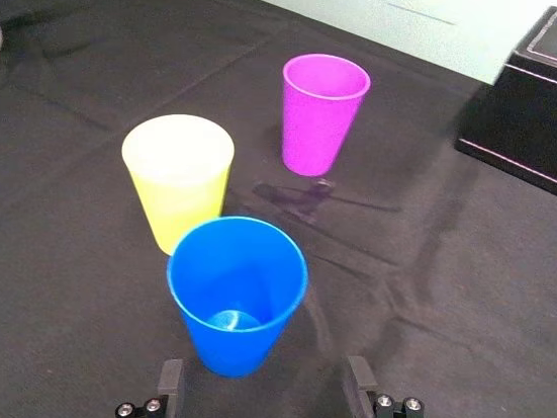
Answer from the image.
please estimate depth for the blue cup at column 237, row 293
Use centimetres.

24.5 centimetres

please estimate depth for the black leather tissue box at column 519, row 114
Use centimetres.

32.8 centimetres

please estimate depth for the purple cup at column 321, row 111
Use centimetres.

28.6 centimetres

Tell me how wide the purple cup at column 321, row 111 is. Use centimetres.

5.7 centimetres

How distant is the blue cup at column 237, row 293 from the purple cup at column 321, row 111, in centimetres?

14.5 centimetres

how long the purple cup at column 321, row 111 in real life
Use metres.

0.093 metres

